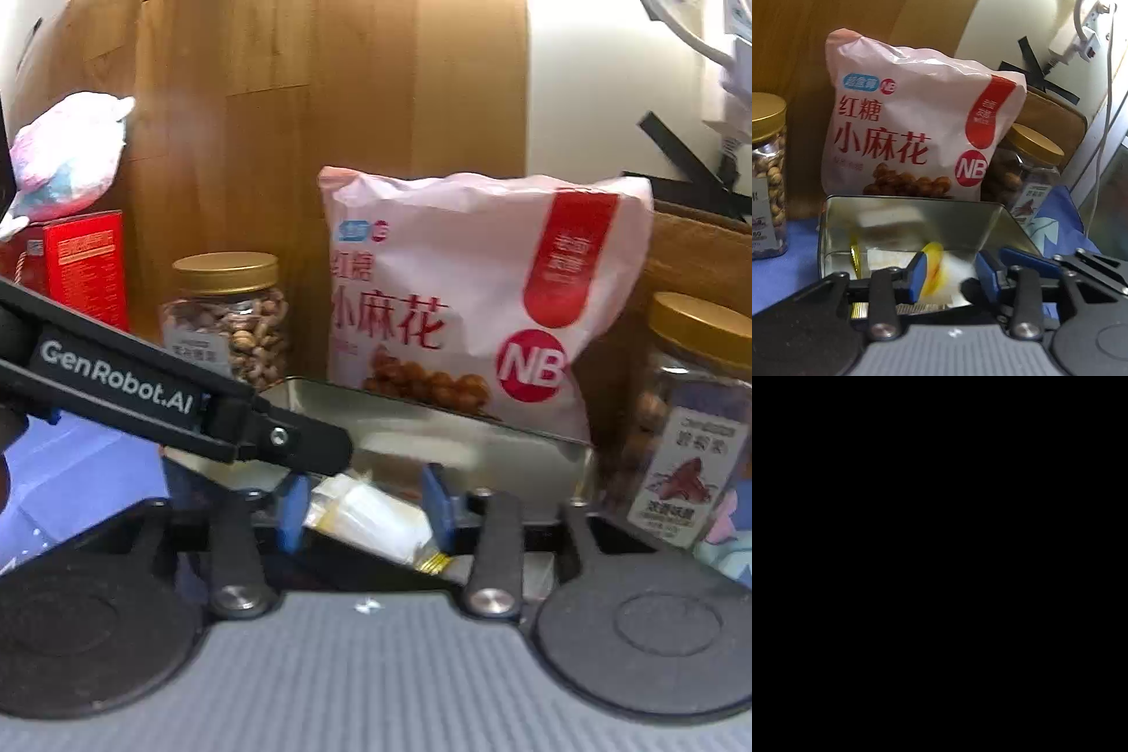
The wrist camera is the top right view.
The image puts the spot at (1037, 237) at a depth of 38.9 cm.
The camera sees the open silver metal tin at (912, 218) at a depth of 25.4 cm.
The front-to-back separation from the spot at (1111, 353) back to the spot at (947, 96) is 20.0 cm.
